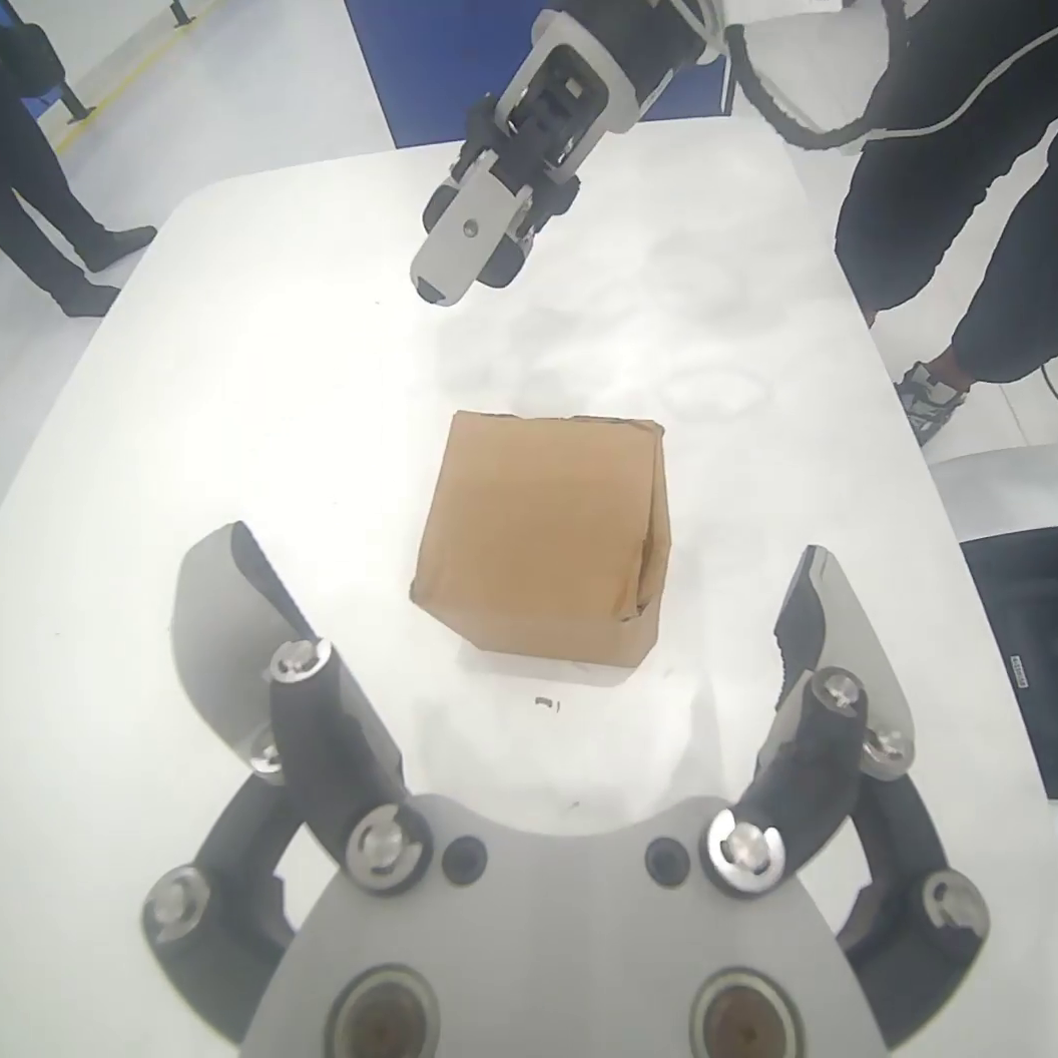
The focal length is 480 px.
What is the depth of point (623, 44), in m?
0.168
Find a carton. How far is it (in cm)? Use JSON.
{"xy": [545, 542], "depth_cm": 16.4}
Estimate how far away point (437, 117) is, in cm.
54.5
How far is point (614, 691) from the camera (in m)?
0.220
